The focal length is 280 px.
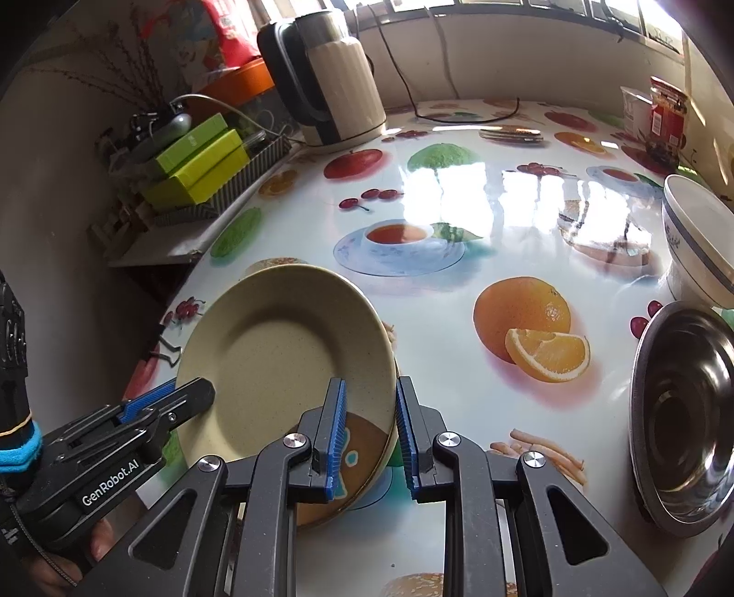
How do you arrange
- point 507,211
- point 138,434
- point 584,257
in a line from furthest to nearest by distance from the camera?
point 507,211 → point 584,257 → point 138,434

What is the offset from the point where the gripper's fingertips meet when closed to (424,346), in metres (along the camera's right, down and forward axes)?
(0.033, -0.016, 0.036)

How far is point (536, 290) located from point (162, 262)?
1.846ft

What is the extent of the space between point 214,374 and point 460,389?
0.484 feet

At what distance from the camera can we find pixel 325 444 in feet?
0.25

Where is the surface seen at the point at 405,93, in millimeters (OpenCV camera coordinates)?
(84, -469, 471)

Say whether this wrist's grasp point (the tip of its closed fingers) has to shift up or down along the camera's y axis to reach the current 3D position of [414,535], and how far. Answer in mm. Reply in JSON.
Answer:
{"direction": "down", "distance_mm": 74}

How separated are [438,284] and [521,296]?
2.25 inches

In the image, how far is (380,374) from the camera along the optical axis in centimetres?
11.8

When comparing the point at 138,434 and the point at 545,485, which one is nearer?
the point at 545,485

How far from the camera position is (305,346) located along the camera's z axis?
14.5cm

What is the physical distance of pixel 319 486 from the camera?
0.06 metres

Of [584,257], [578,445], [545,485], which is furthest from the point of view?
[584,257]

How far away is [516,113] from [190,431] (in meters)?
0.58

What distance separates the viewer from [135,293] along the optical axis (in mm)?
786

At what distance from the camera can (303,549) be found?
112 mm

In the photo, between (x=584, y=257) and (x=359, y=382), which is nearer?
(x=359, y=382)

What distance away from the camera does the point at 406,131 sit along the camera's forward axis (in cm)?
36.8

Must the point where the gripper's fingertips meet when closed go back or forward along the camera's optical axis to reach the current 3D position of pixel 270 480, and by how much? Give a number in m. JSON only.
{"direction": "back", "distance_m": 0.070}

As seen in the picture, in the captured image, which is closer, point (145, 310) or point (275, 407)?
point (275, 407)

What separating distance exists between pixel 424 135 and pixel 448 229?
22.6 cm

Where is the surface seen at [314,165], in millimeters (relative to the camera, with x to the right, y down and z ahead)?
(-78, -219, 377)

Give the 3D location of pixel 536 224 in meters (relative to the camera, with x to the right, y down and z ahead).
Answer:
(0.138, -0.070, 0.191)

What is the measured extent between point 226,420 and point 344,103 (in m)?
0.41

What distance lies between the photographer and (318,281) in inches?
5.81

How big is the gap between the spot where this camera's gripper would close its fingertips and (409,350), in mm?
47

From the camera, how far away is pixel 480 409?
133 millimetres
